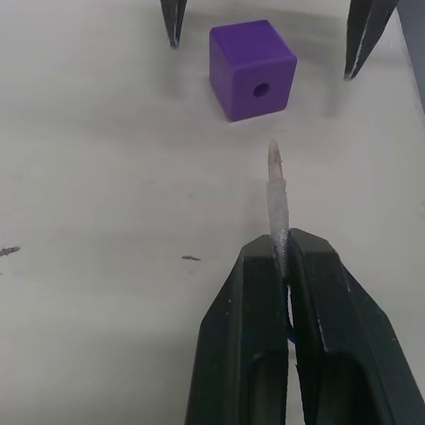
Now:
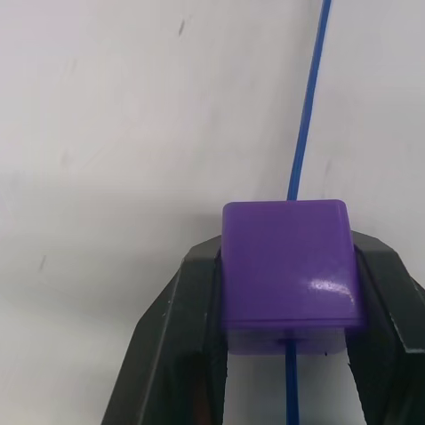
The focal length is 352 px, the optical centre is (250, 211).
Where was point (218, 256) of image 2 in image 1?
on the gripper
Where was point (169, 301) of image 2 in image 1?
on the gripper
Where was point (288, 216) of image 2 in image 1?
moved
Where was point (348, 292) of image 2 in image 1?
moved
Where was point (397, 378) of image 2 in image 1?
on the gripper
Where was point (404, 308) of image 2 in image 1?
on the gripper
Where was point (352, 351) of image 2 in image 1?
on the gripper
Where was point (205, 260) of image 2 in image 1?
on the gripper
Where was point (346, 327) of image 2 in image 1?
on the gripper
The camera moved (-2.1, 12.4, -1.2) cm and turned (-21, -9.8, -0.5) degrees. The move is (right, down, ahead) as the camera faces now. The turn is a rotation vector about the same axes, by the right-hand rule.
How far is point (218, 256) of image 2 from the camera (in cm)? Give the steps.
In image 1: it moves with the camera, so can't triangulate
Estimated depth ≈ 8.0 cm
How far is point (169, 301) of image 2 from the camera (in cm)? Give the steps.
In image 1: it moves with the camera, so can't triangulate
Estimated depth ≈ 6.7 cm
